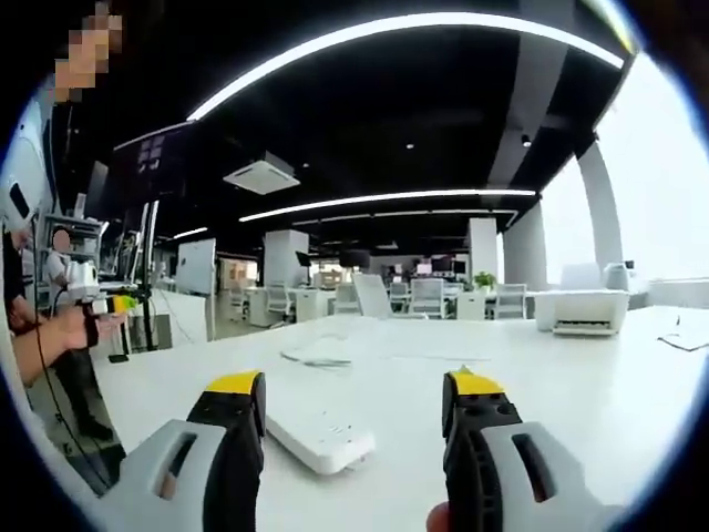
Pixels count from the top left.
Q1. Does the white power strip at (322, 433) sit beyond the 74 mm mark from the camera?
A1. Yes.

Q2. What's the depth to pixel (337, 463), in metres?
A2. 0.149 m.

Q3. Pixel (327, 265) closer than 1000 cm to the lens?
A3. Yes.

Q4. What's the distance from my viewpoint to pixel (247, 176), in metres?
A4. 3.041 m.

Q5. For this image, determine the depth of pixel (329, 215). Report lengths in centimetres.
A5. 514.3 cm.

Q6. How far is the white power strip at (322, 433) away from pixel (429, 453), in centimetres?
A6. 11.8 cm.

